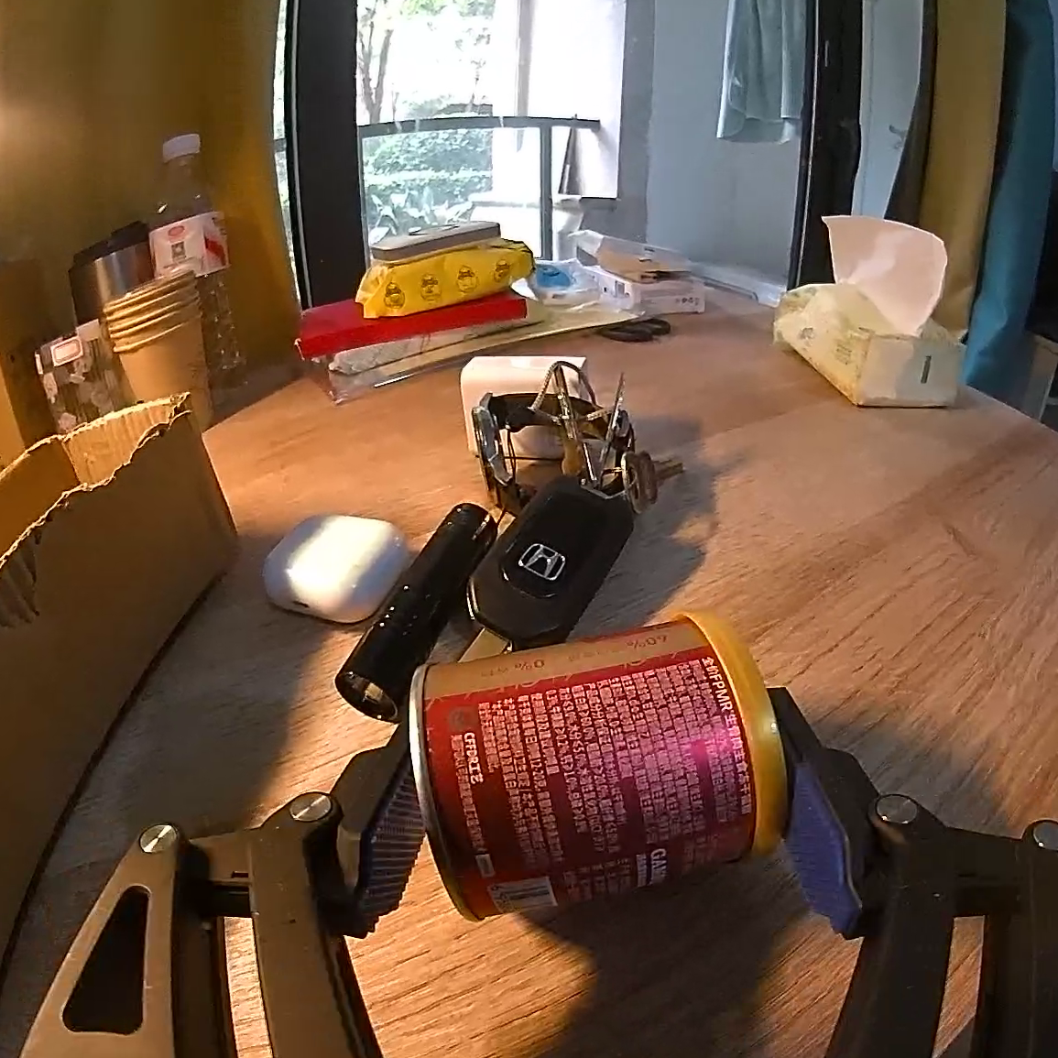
[request] For a two-finger grasp, how wide is the car key at (551, 561)?
[reply] 35 mm.
[request] Let me check the distance from the car key at (551, 561) to the red can at (592, 768).
[reply] 93 mm.
[request] So how far away from us is the car key at (551, 561) in this picture?
[reply] 174 mm.
